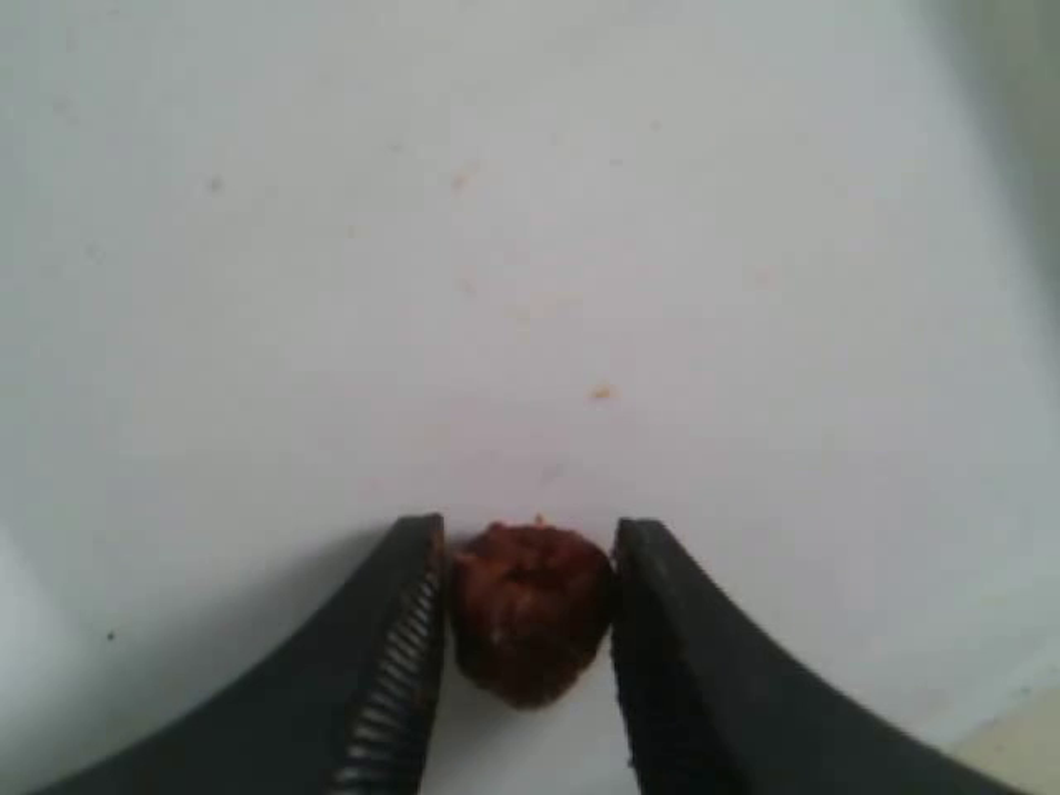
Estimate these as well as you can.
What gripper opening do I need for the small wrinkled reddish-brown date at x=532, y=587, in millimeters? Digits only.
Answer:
22
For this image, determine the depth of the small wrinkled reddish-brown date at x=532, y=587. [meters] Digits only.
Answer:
0.109
